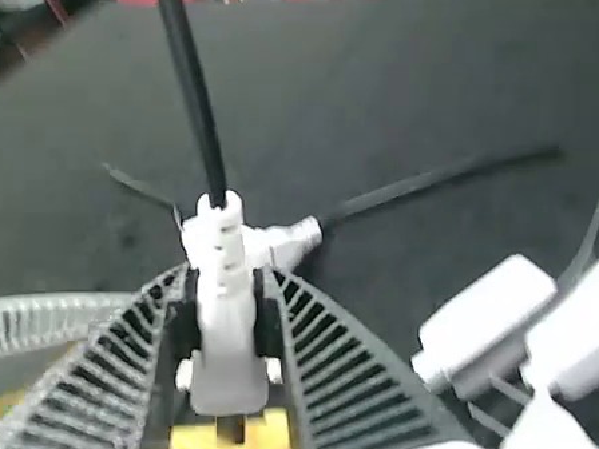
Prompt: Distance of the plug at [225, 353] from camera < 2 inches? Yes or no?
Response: No.

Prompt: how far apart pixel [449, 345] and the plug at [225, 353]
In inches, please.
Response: Estimated: 4.9 inches.

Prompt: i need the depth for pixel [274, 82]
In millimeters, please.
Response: About 448 millimeters from the camera.

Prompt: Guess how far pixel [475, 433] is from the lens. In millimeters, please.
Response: Approximately 219 millimeters.

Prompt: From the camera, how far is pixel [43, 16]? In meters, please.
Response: The depth is 1.949 meters.

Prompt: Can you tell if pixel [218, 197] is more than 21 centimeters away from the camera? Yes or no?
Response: No.

